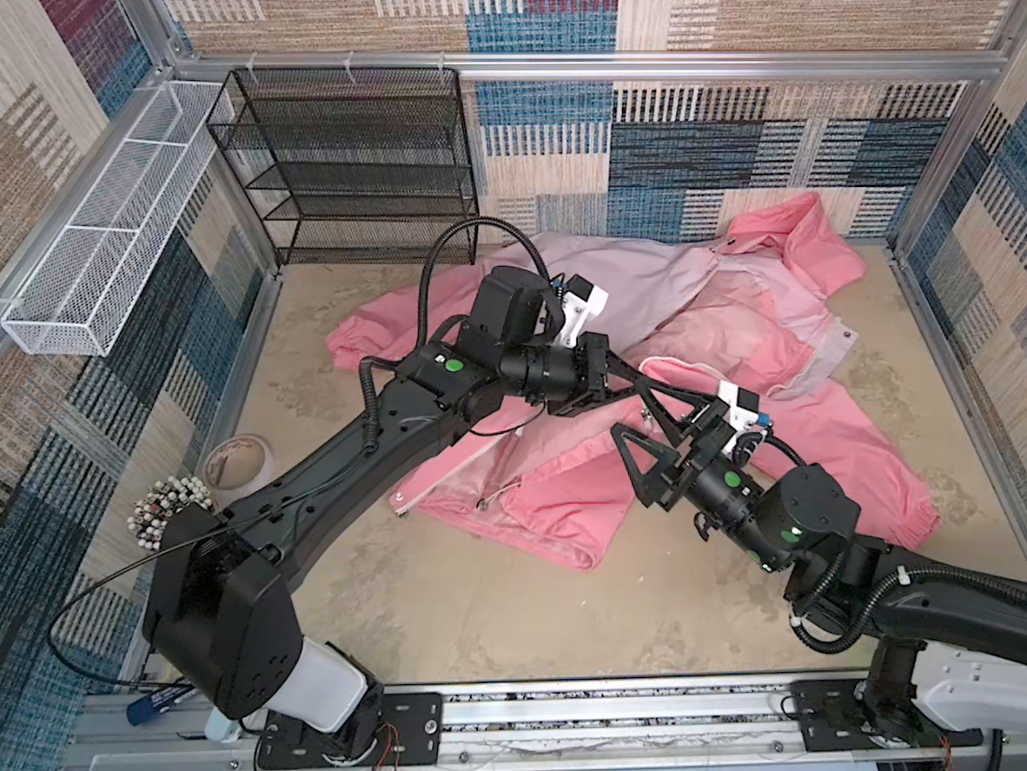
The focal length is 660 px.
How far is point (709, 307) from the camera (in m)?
1.064
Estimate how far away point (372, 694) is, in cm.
66.5
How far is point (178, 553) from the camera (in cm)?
40.9
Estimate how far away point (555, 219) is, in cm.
121.8
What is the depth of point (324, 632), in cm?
82.5
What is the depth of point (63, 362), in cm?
75.3
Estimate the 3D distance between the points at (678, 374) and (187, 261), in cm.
75.9
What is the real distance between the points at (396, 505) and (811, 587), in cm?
54.2
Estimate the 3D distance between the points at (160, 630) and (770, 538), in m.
0.469
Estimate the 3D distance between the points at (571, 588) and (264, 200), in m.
0.830
